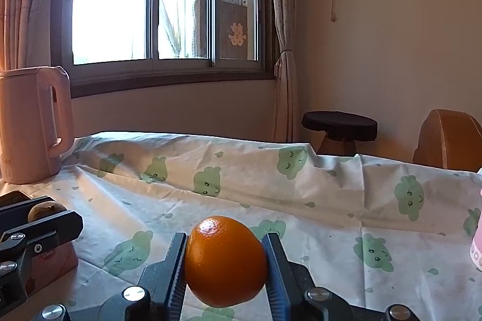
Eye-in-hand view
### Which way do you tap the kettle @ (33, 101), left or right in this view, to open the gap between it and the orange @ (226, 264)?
Left.

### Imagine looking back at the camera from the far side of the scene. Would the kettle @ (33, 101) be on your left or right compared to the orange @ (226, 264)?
Right.

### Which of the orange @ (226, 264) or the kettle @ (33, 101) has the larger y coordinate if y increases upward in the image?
The kettle.

